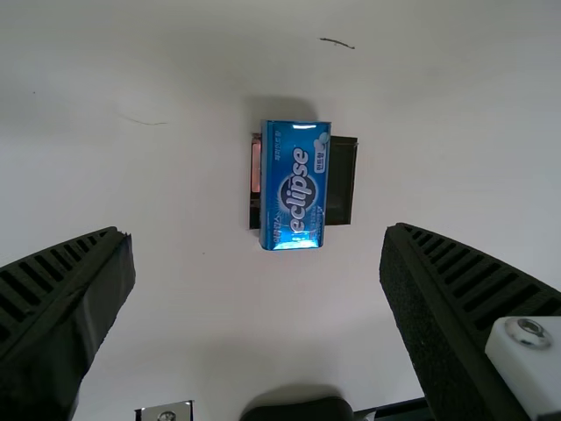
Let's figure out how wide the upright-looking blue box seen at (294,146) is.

39 millimeters

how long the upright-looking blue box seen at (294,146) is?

74 millimeters

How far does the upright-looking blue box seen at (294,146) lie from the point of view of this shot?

193 millimeters

